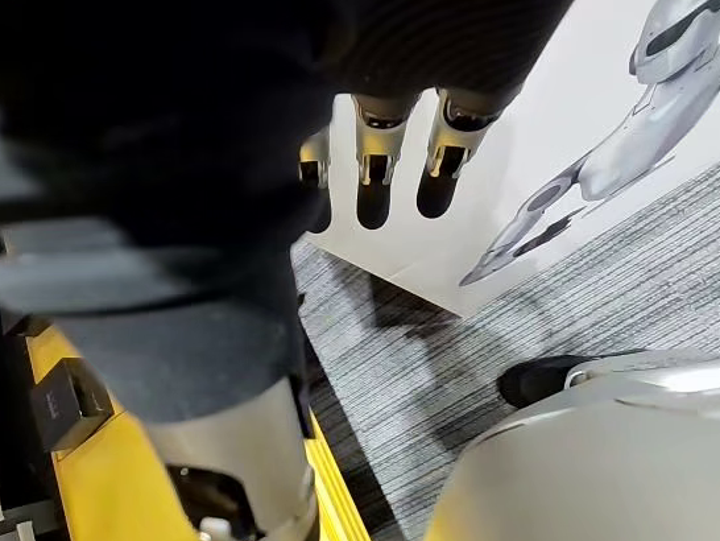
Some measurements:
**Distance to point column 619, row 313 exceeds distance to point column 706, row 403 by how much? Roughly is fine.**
38 cm

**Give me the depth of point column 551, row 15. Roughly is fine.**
6 cm

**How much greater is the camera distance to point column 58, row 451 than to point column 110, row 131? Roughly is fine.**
50 cm

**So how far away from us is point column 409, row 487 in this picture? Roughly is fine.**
59 cm

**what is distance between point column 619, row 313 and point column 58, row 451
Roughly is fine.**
79 cm

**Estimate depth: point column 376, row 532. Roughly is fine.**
60 cm

